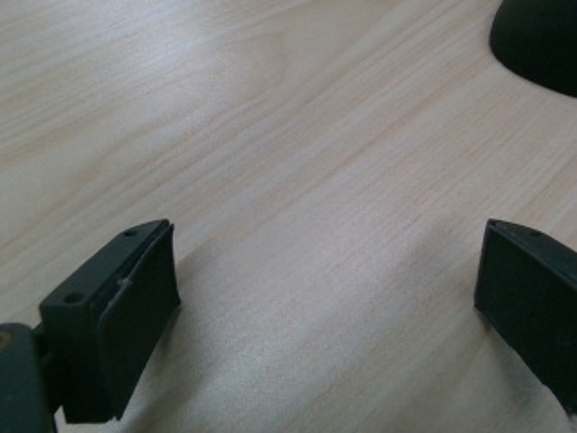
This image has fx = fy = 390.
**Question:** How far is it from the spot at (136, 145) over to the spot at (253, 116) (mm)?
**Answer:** 40 millimetres

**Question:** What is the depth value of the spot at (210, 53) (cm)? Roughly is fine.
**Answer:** 15 centimetres

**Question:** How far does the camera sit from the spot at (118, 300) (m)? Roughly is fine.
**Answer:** 0.07 metres

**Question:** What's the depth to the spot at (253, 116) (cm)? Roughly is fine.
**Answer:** 13 centimetres

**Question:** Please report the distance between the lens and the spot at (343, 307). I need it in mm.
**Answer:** 103 millimetres

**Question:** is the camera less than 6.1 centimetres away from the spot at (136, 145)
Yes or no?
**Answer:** no

